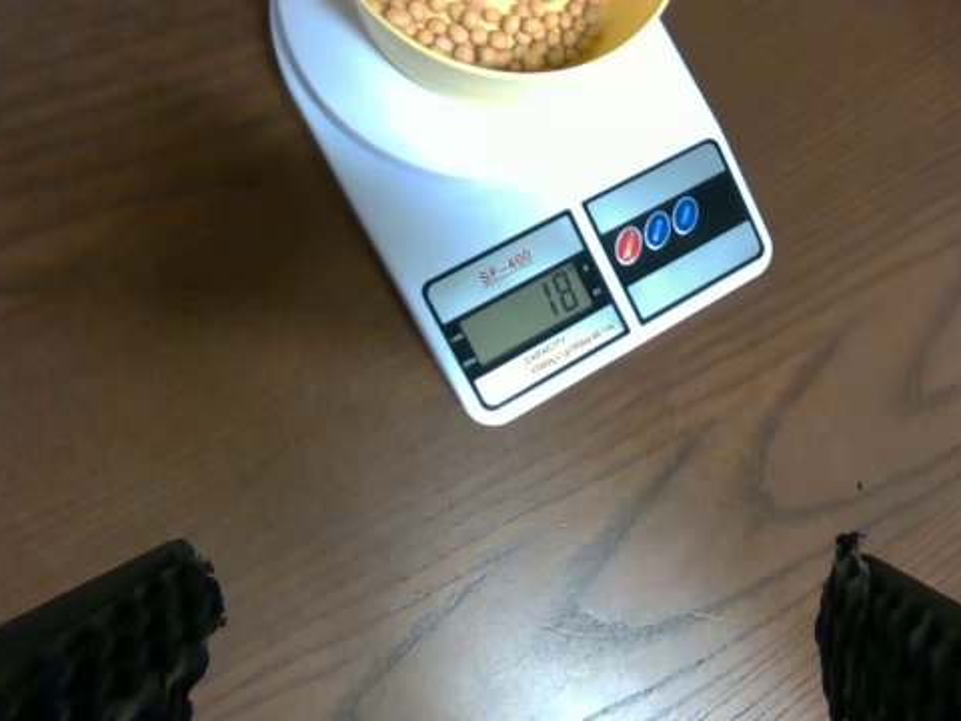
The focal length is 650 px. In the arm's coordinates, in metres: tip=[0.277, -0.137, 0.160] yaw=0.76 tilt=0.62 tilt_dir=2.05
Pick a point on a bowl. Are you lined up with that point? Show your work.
Bowl: pixel (453, 79)
Spot straight below the gripper: (438, 503)
Gap right in the image ≈ -0.005 m, after correcting for the viewing angle (in raw pixels, the point is right of the landing spot)
Gap up in the image ≈ 0.136 m
Image right, in the arm's axes = (cos(yaw), sin(yaw)) = (cos(0.76), sin(0.76)) = (0.725, 0.689)
Image up, in the arm's axes = (-sin(yaw), cos(yaw)) = (-0.689, 0.725)
Move = gap right · image right + gap up · image up = -0.005 · (0.725, 0.689) + 0.136 · (-0.689, 0.725) = (-0.097, 0.095) m
New position = tip + move = (0.277, -0.137) + (-0.097, 0.095) = (0.180, -0.042) m
Distance to move = √((-0.097)² + 0.095²) = 0.136 m
Lined up (within 0.02 m)? 0.136 ≥ 0.02, so no
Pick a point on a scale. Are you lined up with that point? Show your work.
Scale: pixel (555, 209)
Spot straight below the gripper: (438, 503)
Gap right in the image ≈ 0.041 m
Gap up in the image ≈ 0.116 m
Image right, in the arm's axes = (cos(yaw), sin(yaw)) = (cos(0.76), sin(0.76)) = (0.725, 0.689)
Image up, in the arm's axes = (-sin(yaw), cos(yaw)) = (-0.689, 0.725)
Move = gap right · image right + gap up · image up = 0.041 · (0.725, 0.689) + 0.116 · (-0.689, 0.725) = (-0.050, 0.112) m
New position = tip + move = (0.277, -0.137) + (-0.050, 0.112) = (0.227, -0.025) m
Distance to move = √((-0.050)² + 0.112²) = 0.123 m
Lined up (within 0.02 m)? 0.123 ≥ 0.02, so no
